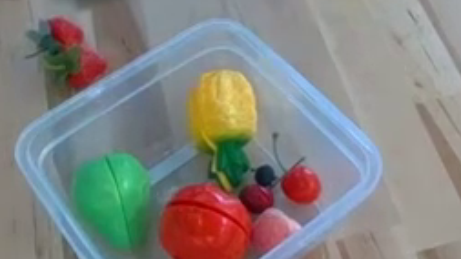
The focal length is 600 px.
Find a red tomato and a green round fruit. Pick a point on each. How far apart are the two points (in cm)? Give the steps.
Red tomato: at (204, 217), depth ≈ 35.0 cm
Green round fruit: at (110, 181), depth ≈ 37.1 cm
Offset across the image ≈ 6.5 cm
Depth offset = 37.1 − 35.0 = 2.1 cm
Distance = √(offset across the image² + depth offset²) = √(6.5² + 2.1²) = 6.8 cm
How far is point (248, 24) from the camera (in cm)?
48.2
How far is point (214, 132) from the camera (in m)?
0.386
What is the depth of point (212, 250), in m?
0.348
